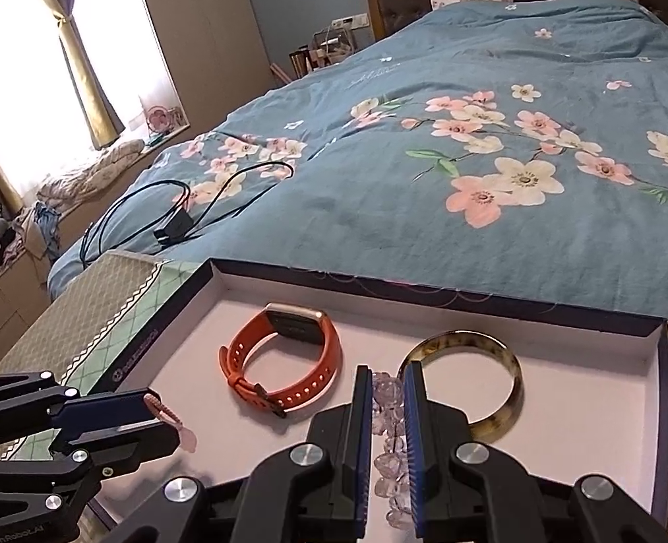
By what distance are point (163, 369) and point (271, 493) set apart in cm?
22.6

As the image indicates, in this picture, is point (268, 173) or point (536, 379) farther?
point (268, 173)

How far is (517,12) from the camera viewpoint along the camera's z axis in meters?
1.328

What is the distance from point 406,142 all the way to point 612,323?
0.421 meters

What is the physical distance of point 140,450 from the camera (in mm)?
152

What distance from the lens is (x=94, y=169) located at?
6.156 ft

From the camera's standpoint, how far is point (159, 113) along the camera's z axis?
227.5cm

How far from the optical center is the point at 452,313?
205 mm

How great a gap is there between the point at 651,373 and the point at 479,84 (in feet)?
2.299

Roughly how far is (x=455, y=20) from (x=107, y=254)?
5.559 feet

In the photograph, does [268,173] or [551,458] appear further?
[268,173]

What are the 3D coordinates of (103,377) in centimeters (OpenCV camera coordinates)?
(-15.3, 6.7, 22.8)

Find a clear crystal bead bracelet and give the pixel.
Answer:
(388, 435)

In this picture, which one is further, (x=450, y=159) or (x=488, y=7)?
(x=488, y=7)

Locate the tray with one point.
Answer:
(657,402)

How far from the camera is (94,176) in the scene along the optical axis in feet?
6.074

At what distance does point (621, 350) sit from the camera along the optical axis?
158mm

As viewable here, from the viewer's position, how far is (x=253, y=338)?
0.802 feet

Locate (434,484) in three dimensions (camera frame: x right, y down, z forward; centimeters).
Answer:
(1.9, 4.3, 7.2)

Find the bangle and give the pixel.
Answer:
(465, 383)
